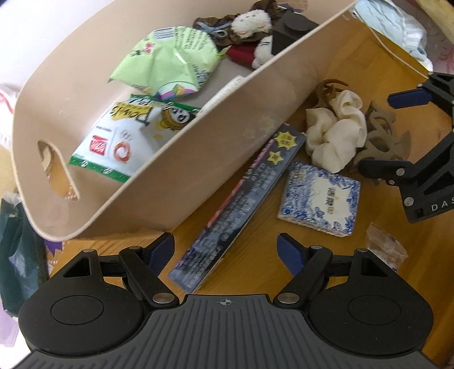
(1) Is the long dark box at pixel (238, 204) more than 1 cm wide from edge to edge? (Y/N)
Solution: Y
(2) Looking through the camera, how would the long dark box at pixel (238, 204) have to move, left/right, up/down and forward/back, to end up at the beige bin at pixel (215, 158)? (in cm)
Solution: 1.5 left, 2.9 up, 4.4 back
